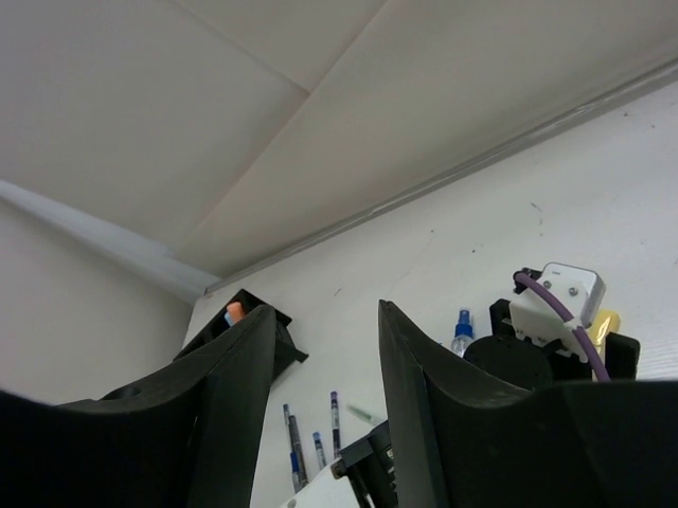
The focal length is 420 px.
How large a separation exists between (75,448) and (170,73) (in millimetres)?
704

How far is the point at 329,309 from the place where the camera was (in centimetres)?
75.7

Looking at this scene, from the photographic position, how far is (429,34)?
565mm

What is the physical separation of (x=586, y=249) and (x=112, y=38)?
709mm

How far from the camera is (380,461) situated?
11.86 inches

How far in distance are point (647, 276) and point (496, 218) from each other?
0.217 m

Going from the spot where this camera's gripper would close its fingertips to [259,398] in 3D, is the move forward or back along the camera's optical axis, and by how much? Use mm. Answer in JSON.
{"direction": "back", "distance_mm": 24}

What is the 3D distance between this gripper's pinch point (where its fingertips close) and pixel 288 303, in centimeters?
70.1

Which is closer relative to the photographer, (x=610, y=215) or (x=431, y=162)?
(x=610, y=215)

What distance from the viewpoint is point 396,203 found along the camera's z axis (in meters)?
0.798

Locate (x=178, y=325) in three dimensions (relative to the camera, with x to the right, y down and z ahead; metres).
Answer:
(-0.440, 0.184, 1.128)

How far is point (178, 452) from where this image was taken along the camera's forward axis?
0.065 meters

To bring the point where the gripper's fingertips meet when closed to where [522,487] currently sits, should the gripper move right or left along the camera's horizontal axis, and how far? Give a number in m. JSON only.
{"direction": "right", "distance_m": 0.024}

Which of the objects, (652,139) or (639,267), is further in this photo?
(652,139)

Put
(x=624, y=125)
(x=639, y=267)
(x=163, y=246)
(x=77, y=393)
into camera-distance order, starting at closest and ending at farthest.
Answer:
1. (x=639, y=267)
2. (x=624, y=125)
3. (x=77, y=393)
4. (x=163, y=246)

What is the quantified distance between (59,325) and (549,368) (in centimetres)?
95.3

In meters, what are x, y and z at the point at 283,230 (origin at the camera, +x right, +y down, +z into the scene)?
(-0.128, -0.060, 0.931)

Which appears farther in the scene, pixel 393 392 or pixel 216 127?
pixel 216 127

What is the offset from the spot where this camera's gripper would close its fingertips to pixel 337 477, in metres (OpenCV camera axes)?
(0.002, 0.142, 0.154)

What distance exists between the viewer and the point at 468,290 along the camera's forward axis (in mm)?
598

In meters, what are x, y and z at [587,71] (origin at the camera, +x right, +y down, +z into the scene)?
(0.362, -0.274, 0.608)

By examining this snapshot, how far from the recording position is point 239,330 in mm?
114

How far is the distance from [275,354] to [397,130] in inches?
16.67

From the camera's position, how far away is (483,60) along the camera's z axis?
594 mm

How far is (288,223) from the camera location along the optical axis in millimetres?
912

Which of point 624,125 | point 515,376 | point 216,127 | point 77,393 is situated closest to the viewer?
point 515,376

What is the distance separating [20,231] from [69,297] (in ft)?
0.565
